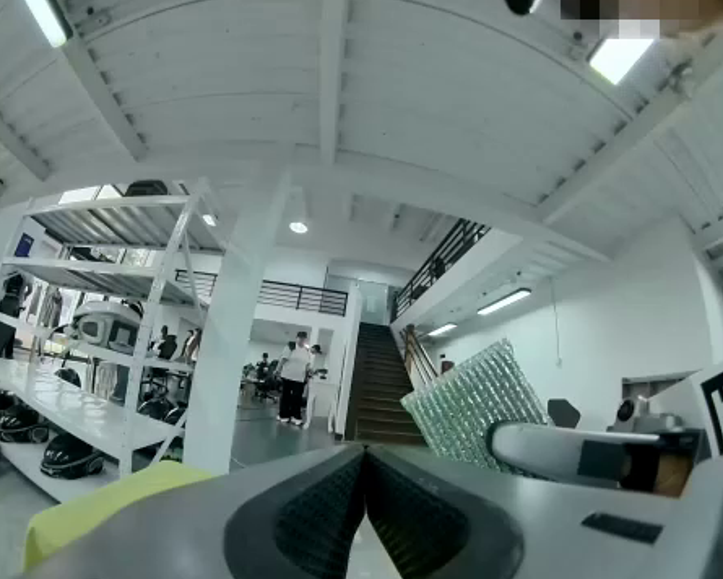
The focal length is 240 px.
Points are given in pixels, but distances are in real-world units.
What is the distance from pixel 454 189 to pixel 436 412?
7.264 ft

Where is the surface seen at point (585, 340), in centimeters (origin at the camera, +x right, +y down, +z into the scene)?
(274.8, 53.2, 233.7)

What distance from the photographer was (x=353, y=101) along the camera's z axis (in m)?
1.582

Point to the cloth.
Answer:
[96, 514]

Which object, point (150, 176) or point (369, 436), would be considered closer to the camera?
point (150, 176)

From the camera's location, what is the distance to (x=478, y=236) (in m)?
3.655

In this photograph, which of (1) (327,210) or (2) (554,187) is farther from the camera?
(1) (327,210)

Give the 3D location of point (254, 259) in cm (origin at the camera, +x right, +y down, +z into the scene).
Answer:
(-70.2, -21.0, 155.0)

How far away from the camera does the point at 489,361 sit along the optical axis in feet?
0.481

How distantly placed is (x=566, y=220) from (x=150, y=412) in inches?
156.23

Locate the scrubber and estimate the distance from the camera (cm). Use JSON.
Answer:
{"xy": [480, 399], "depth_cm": 13.8}

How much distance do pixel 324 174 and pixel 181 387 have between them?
469.8 centimetres

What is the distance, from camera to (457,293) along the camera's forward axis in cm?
391.9

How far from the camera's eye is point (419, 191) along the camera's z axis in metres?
1.973

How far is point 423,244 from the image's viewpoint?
23.902 ft

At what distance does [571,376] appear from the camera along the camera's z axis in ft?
7.891

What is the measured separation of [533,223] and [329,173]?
6.133 feet

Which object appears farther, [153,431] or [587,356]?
[587,356]

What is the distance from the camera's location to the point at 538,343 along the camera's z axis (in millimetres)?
3071
